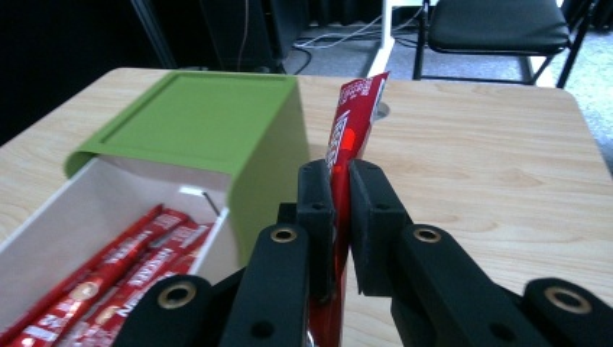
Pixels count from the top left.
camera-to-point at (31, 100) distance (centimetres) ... 103.0
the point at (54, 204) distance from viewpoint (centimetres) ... 21.8
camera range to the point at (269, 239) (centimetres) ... 7.1
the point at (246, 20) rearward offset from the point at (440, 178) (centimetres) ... 118.2
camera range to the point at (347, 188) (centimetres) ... 10.0
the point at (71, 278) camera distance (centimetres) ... 22.5
